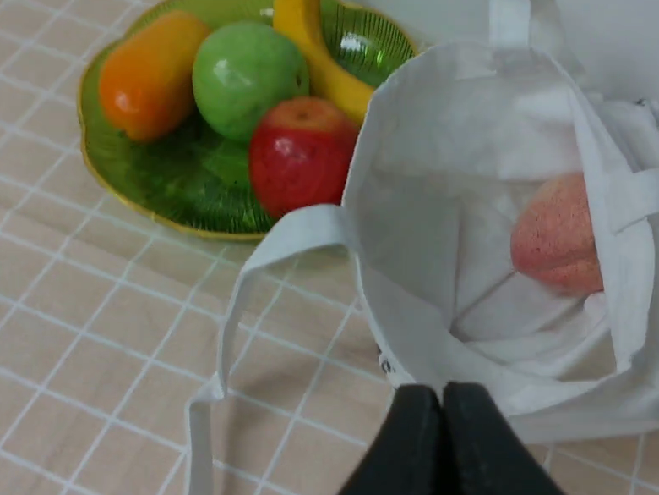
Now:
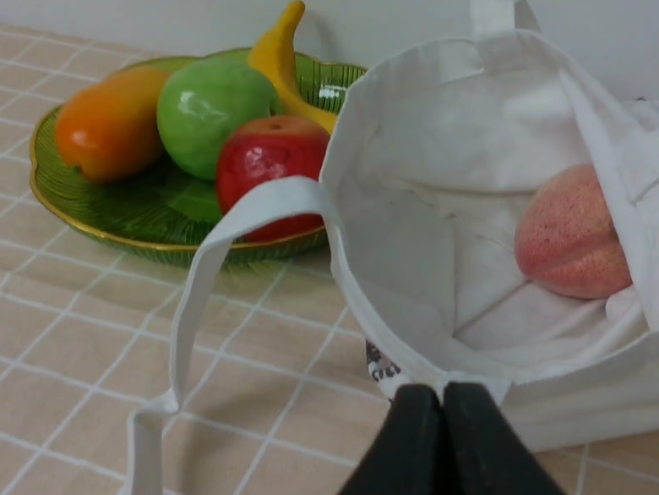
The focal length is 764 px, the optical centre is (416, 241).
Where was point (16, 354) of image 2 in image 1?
[82, 323]
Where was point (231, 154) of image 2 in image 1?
[263, 142]
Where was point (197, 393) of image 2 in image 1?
[236, 368]
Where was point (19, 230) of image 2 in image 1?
[71, 188]
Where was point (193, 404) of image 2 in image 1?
[233, 379]
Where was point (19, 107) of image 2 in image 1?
[54, 36]
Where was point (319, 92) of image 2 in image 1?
[341, 41]
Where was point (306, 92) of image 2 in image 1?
[329, 41]
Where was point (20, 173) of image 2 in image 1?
[66, 118]
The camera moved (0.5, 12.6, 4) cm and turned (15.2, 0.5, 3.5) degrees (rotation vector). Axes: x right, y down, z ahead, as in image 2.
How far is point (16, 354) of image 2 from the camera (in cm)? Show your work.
Match in image 1: (82, 323)
Lens distortion: small
With the camera's turn undone = (82, 323) rotated by (-15.2, -0.5, -3.5) degrees = (62, 563)
Disparity in y = 563 − 354 = 209 px
Pixels from centre = 563 − 241 = 322 px
Depth = (focal length × move down − pixels from centre × move ahead) ÷ disparity = (764 × 12.6 − 322 × 4) ÷ 209 = (9626.4 − 1288) ÷ 209 = 8338.4 ÷ 209 = 39.9 cm
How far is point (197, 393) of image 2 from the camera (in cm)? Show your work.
Match in image 1: (236, 368)
Lens distortion: small
With the camera's turn undone = (236, 368) rotated by (-15.2, -0.5, -3.5) degrees = (228, 604)
Disparity in y = 604 − 393 = 211 px
Pixels from centre = 604 − 241 = 363 px
Depth = (focal length × move down − pixels from centre × move ahead) ÷ disparity = (764 × 12.6 − 363 × 4) ÷ 211 = (9626.4 − 1452) ÷ 211 = 8174.4 ÷ 211 = 38.7 cm
